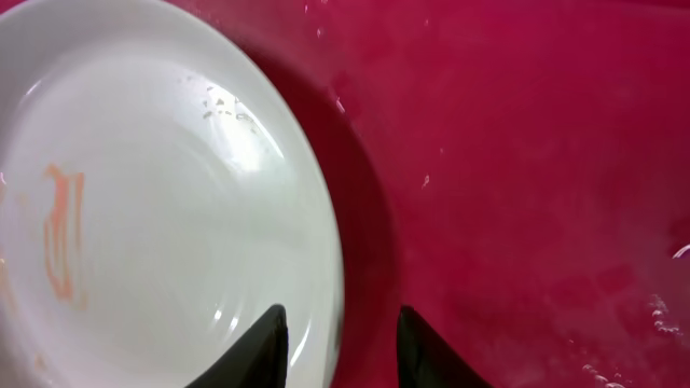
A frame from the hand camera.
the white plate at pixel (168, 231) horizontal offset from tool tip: left by 0.067 m
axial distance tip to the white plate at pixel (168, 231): 0.044 m
